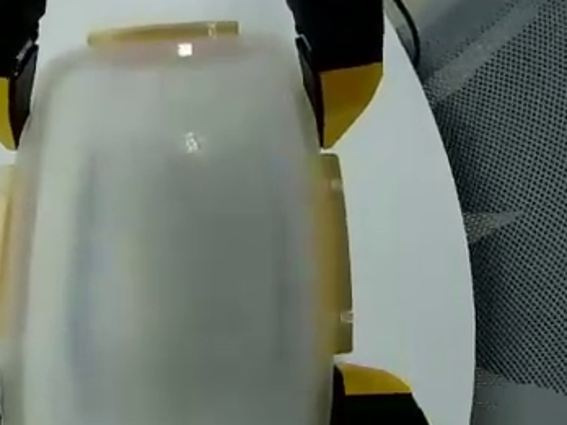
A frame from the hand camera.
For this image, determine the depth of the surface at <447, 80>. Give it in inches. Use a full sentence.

In this image, the depth of the surface at <447, 80> is roughly 9.3 inches.

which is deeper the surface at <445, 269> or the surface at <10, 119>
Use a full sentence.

Measured from the camera, the farther of the surface at <445, 269> and the surface at <10, 119> is the surface at <445, 269>.

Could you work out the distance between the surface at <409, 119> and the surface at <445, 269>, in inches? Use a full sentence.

Going straight from the surface at <409, 119> to the surface at <445, 269> covers 3.8 inches.

